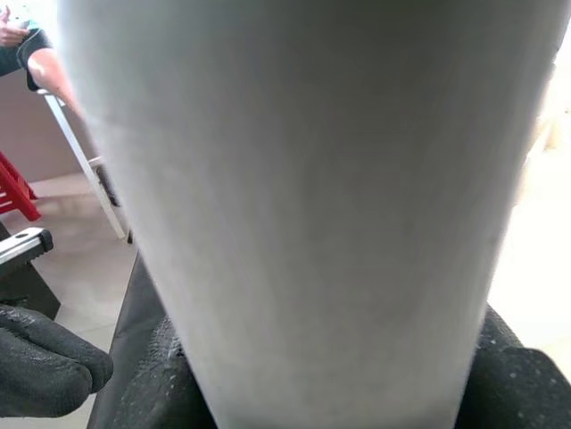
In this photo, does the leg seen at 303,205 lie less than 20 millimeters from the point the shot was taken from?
nope
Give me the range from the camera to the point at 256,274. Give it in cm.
around 4.9 centimeters
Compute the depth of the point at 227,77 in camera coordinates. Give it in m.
around 0.039 meters
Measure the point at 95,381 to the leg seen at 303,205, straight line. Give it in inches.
around 5.1 inches
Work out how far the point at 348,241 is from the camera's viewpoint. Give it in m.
around 0.045 meters
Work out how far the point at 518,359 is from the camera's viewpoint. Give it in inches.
around 2.3 inches
